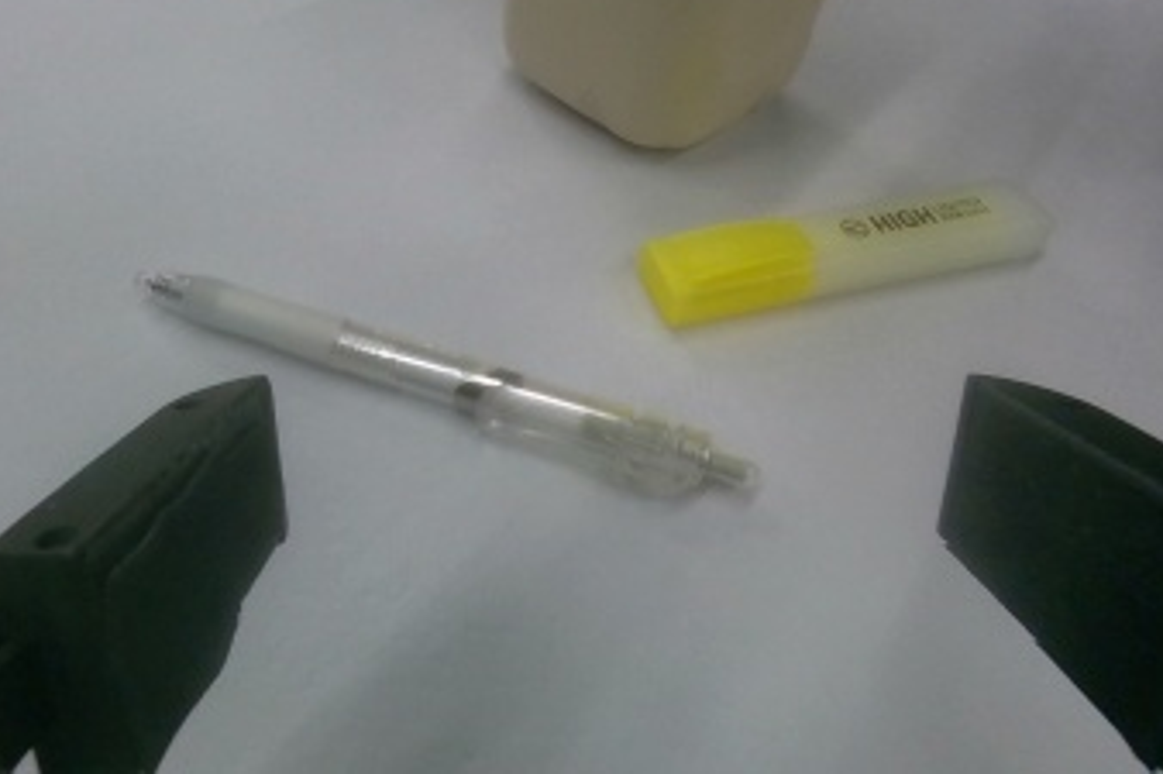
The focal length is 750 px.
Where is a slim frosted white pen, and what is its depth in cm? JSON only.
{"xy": [655, 455], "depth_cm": 16.0}
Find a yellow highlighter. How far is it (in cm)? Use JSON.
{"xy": [720, 270], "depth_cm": 18.3}
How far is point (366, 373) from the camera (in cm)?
16.9
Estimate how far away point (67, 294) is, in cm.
17.9
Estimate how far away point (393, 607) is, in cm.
13.8
